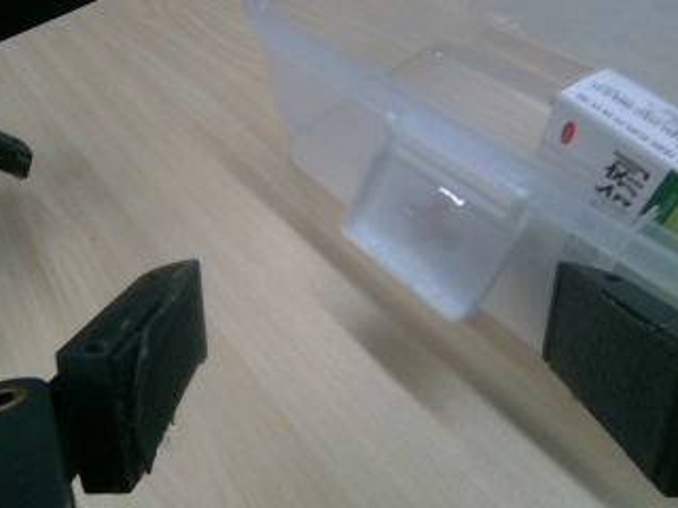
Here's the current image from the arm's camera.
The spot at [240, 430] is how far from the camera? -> Approximately 21.0 cm.
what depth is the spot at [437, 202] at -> The camera is 17.2 cm from the spot at [437, 202].
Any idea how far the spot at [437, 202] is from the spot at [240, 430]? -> I get 13.5 cm.
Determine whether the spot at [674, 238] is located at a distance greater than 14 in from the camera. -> No
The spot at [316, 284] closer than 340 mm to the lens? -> Yes
